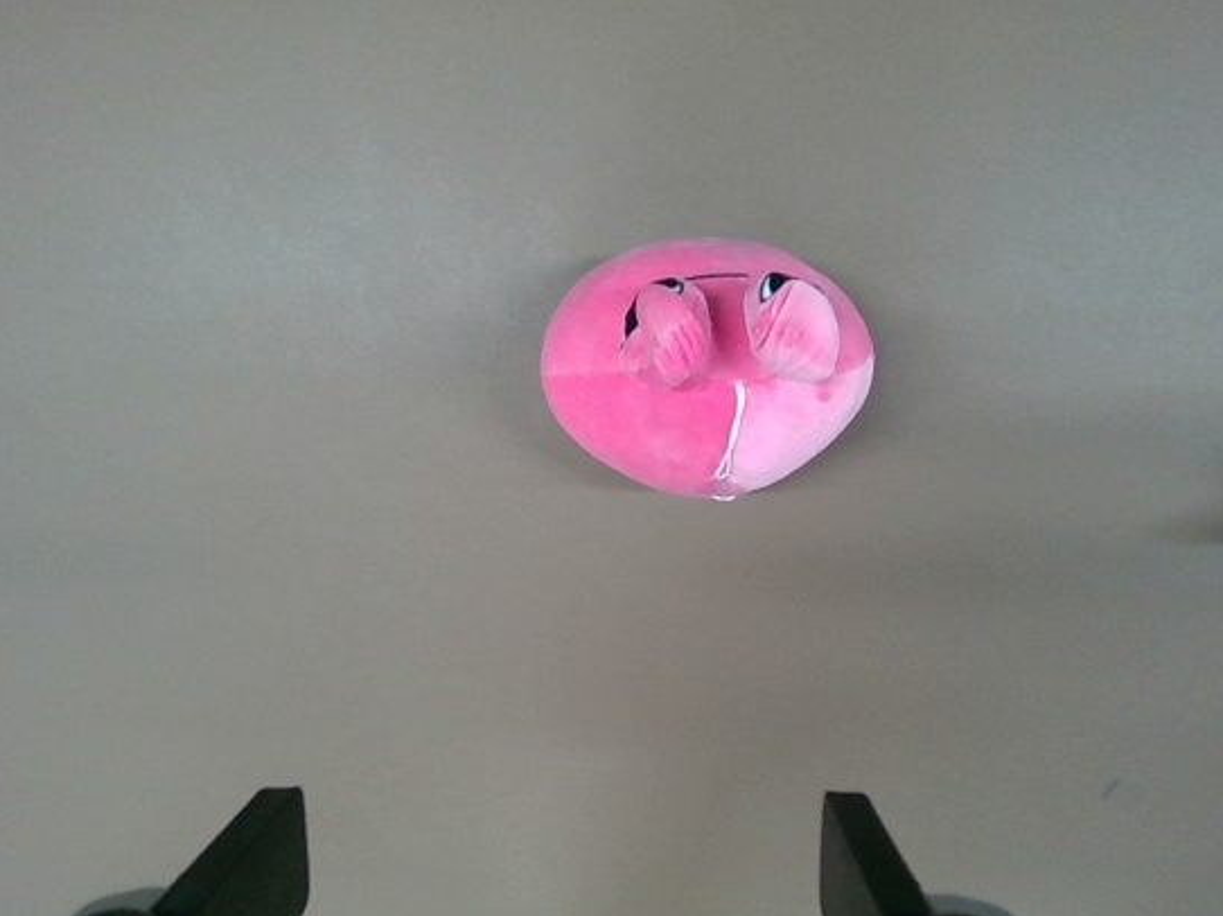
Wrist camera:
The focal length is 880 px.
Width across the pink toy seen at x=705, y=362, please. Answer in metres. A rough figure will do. 0.18
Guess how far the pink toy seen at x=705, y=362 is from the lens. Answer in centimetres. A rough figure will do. 43
